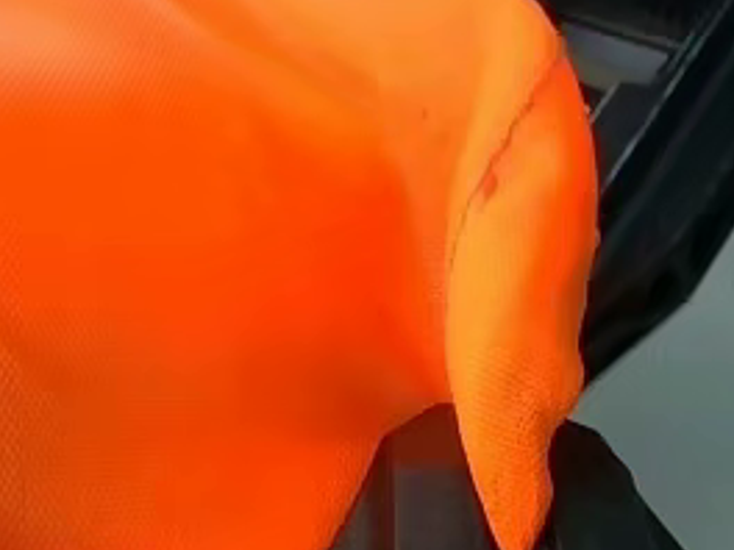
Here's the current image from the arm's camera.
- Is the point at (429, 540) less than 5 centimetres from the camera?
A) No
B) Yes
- A)
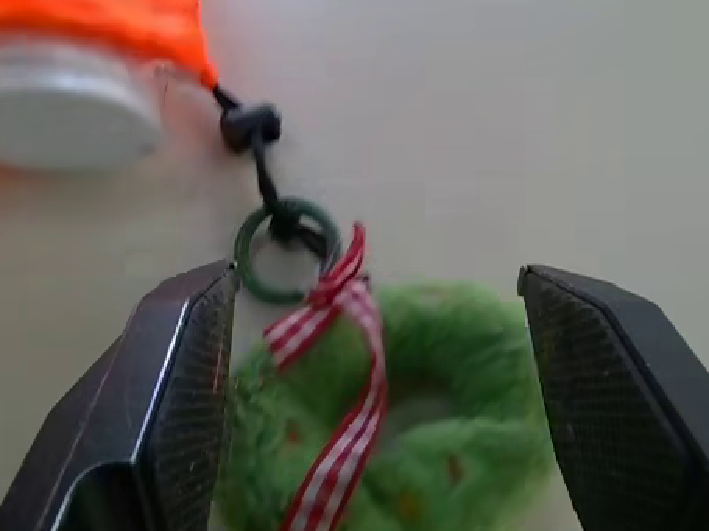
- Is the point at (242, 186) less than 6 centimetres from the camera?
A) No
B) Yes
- A)
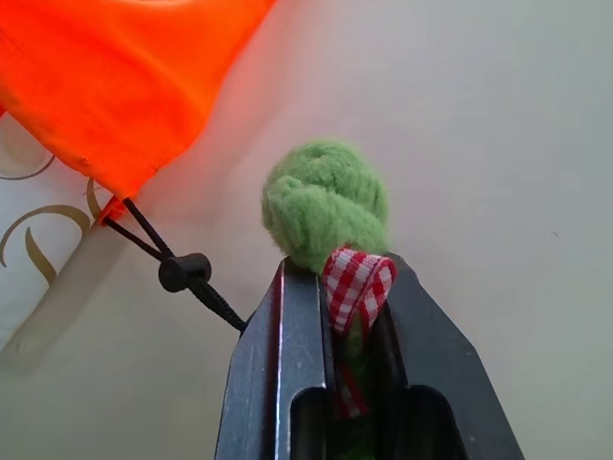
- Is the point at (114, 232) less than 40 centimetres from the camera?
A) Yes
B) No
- A)
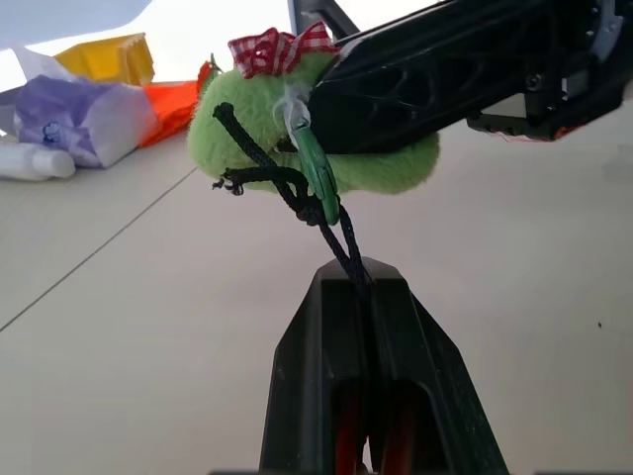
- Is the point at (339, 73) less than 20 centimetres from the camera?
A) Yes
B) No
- A)
